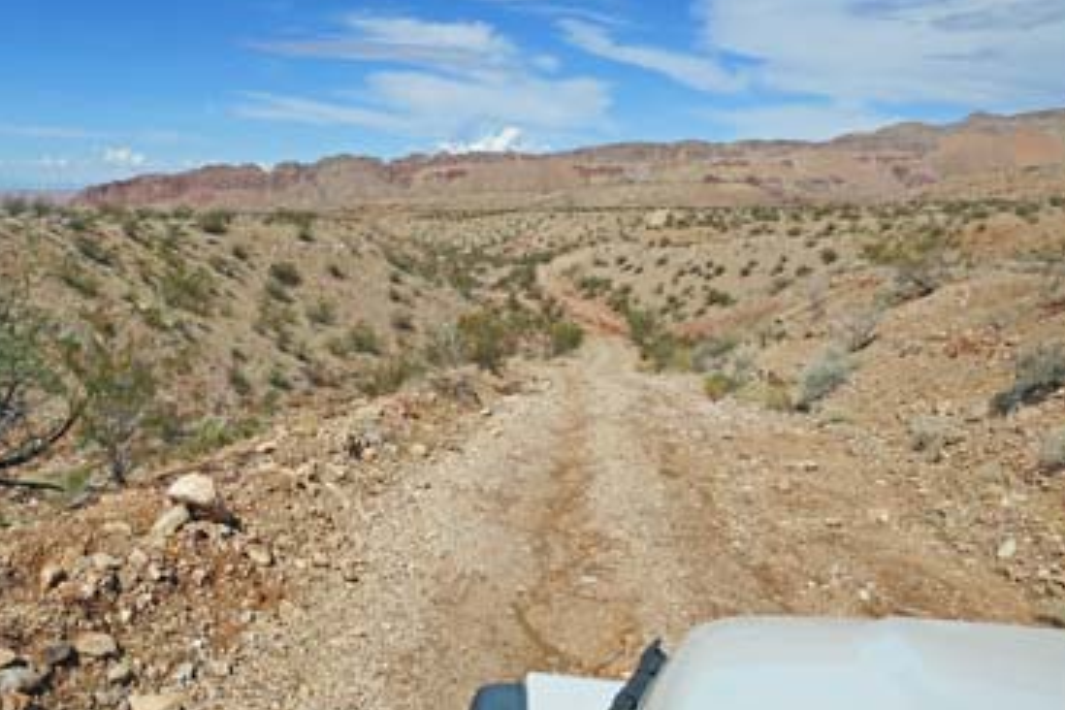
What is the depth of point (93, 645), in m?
5.086
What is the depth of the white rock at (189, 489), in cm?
665.8
